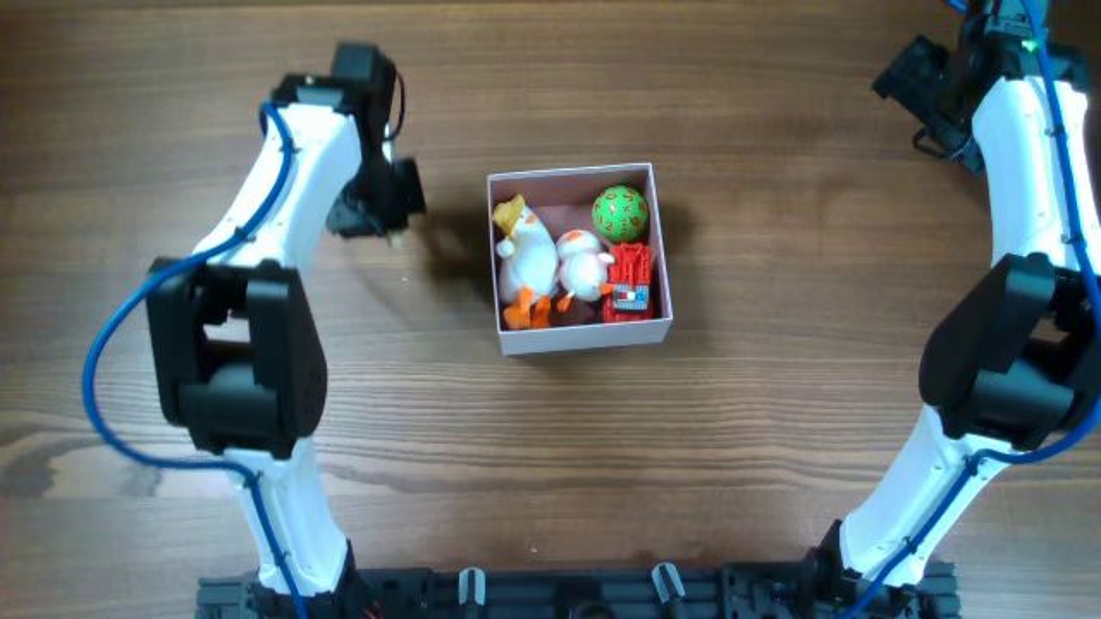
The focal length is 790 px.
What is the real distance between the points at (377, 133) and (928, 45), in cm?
55.4
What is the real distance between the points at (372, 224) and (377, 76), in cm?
14.9
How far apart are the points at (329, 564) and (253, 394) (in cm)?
22.5
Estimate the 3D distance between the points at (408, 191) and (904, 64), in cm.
52.1
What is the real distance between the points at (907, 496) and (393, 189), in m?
0.53
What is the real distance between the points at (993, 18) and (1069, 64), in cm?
8.4
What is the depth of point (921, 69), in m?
0.78
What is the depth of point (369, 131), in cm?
64.8
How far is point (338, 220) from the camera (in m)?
0.80
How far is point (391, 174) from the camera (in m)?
0.77
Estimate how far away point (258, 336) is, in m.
0.49
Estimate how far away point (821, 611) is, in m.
0.74
